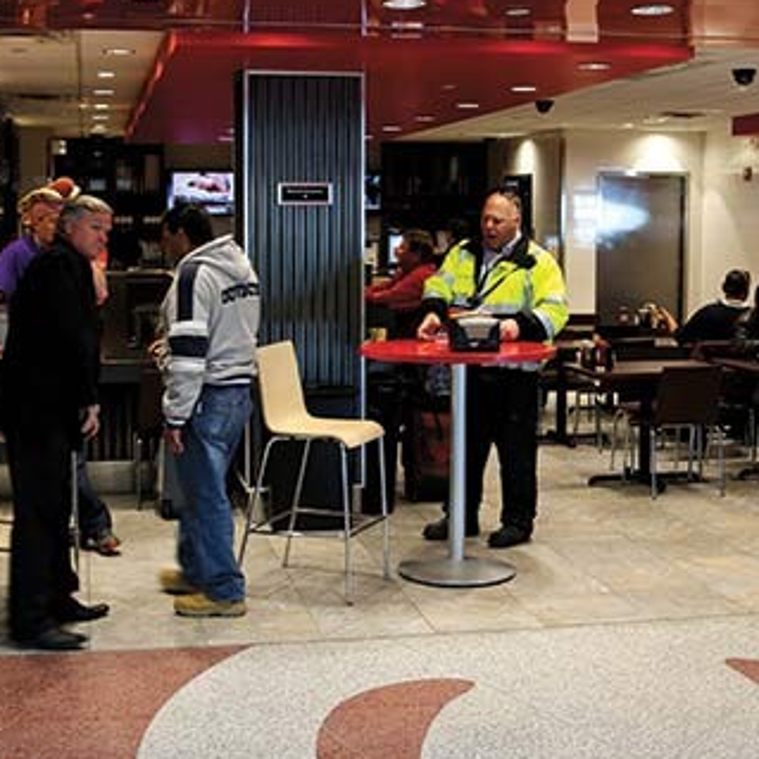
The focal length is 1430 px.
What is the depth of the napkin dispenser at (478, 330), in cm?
599.2
